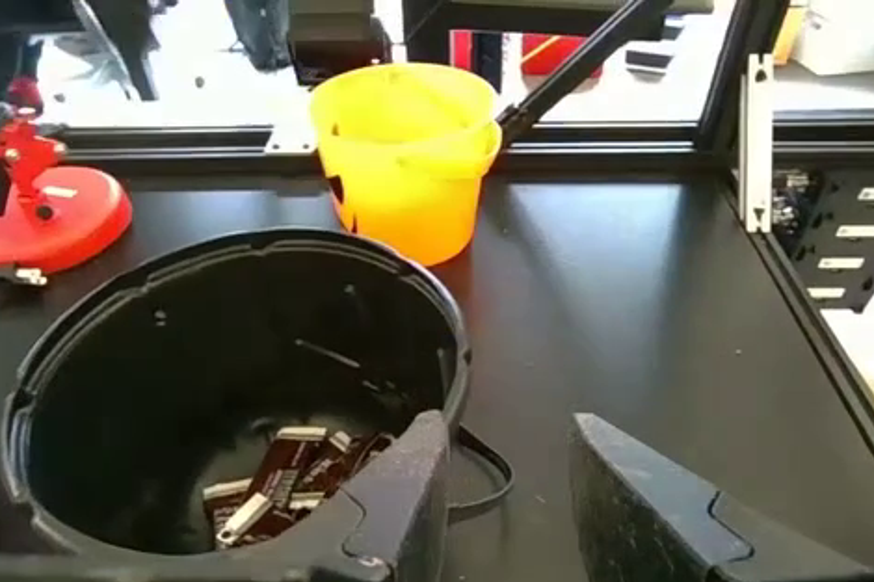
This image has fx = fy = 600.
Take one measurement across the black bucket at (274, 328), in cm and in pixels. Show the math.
Real span ~ 18.0 cm
Edge pixels: (15, 498), (430, 275)
Span in pixels = sqrt((430 - 15)**2 + (498 - 275)**2) = 471 px
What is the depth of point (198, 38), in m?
2.94
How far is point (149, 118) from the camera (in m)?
0.67
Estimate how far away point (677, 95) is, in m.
2.57
